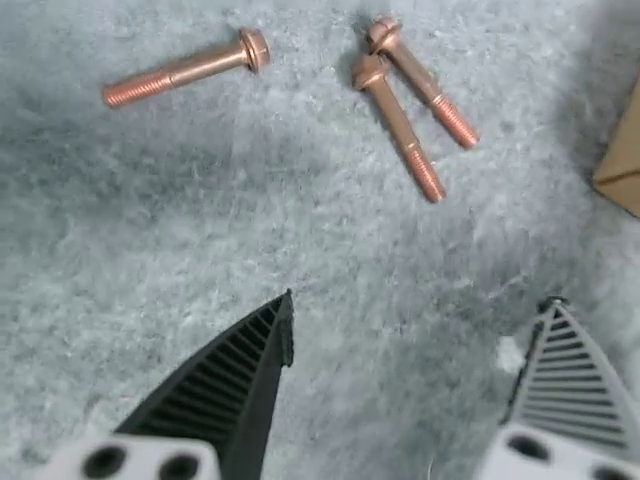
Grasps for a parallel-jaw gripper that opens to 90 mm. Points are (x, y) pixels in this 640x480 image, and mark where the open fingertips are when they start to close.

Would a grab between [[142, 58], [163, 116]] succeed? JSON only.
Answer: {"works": true}

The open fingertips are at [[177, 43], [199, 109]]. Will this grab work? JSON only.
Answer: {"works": true}

